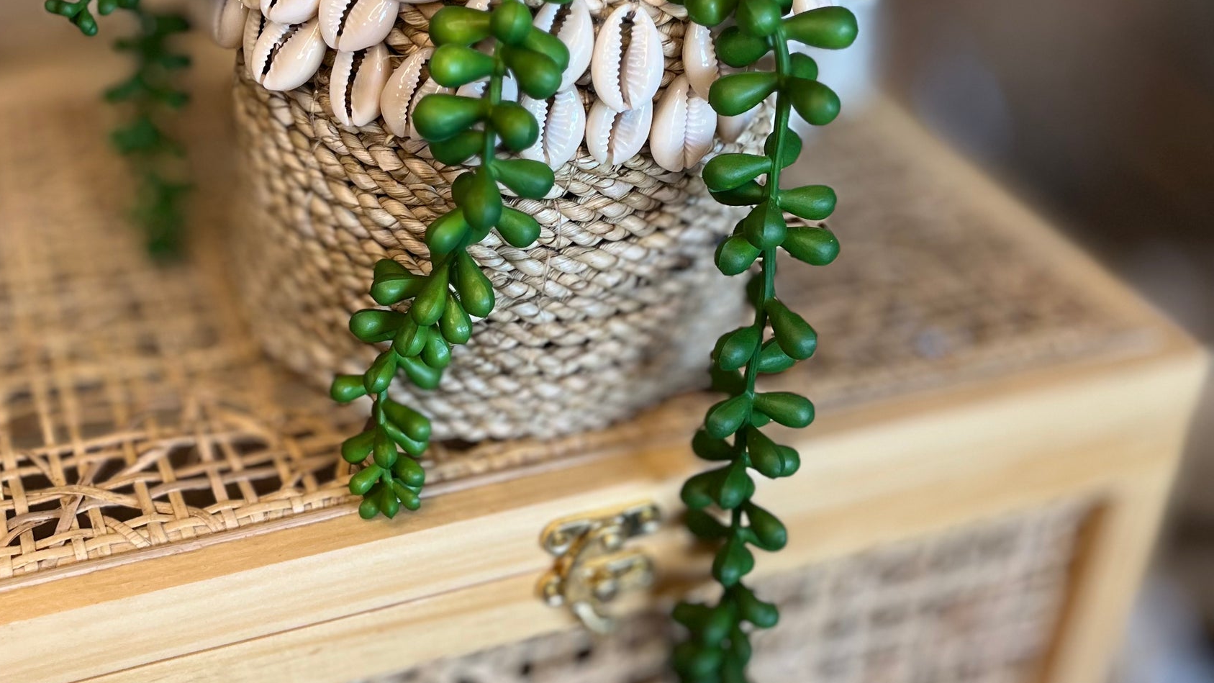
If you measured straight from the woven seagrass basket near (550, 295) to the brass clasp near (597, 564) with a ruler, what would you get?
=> 7.3 cm
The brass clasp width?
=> 2.5 cm
